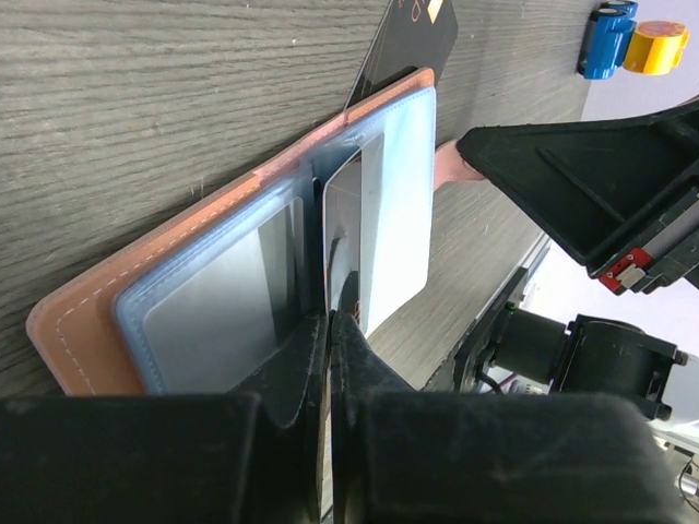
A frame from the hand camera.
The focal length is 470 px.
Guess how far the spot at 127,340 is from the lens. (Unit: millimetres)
91 millimetres
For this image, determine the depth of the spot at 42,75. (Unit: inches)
2.8 inches
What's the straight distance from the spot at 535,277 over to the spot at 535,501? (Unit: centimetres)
67.6 centimetres
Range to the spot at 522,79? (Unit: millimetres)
314 millimetres
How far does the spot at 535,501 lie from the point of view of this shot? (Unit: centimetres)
3.0 centimetres
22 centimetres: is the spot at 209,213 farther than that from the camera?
no
